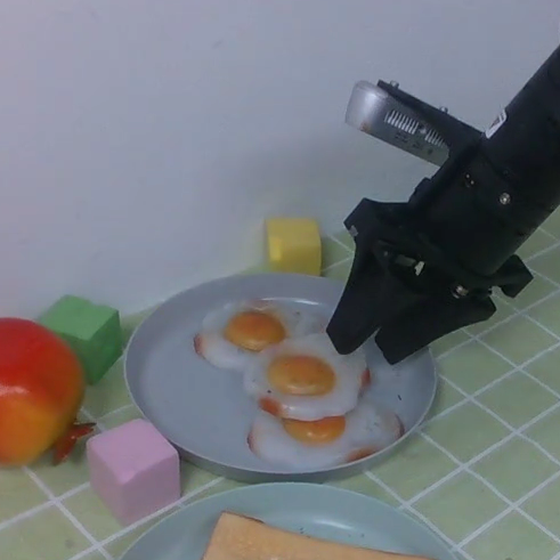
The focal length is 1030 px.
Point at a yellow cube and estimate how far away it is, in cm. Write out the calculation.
Pixel: (294, 244)
Edges: (265, 246), (322, 246)
Size in pixels = 322 - 265 = 57 px
Actual size ~ 4.0 cm
Distance from the camera = focal length * actual size / size in pixels = 1030 * 4.0 / 57 = 72.3 cm
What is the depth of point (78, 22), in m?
0.549
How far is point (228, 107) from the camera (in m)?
0.652
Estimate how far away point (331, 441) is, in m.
0.618
